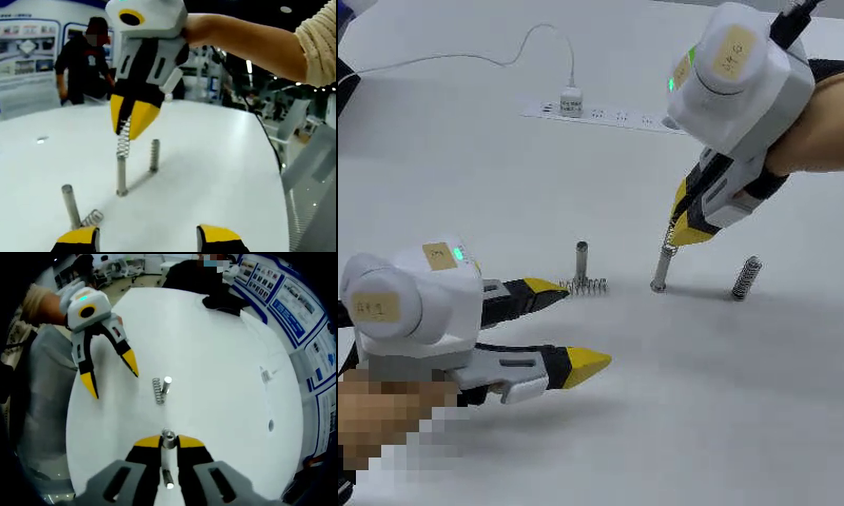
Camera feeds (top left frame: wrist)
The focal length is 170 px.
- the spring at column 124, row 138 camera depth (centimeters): 19.2
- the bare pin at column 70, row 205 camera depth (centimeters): 12.6
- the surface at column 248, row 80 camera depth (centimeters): 478.6
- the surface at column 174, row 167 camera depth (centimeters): 31.0
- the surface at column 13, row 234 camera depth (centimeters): 9.4
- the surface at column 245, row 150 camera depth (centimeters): 44.6
